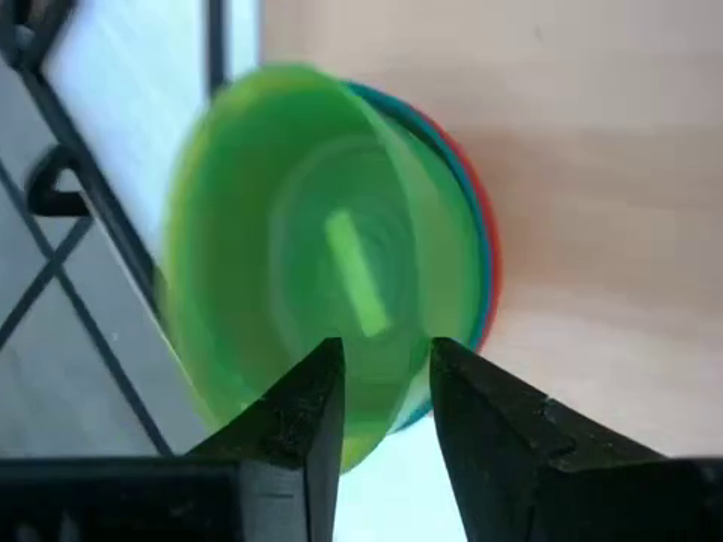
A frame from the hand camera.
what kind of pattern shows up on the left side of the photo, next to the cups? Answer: there are dark lines crossing each other over a pale grey background.
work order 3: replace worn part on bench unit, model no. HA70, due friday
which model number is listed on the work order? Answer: HA70
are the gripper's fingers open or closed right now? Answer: it's open, with a clear gap between the two fingers.
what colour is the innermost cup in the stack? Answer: bright green
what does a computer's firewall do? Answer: filters network traffic to block unwanted connections
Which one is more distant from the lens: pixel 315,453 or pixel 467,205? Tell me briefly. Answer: Of pixel 315,453 and pixel 467,205, the one with the larger depth is pixel 467,205.
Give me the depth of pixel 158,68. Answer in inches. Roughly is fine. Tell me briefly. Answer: Looking through the camera, pixel 158,68 is about 17 inches away.
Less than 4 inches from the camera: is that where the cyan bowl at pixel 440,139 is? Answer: No
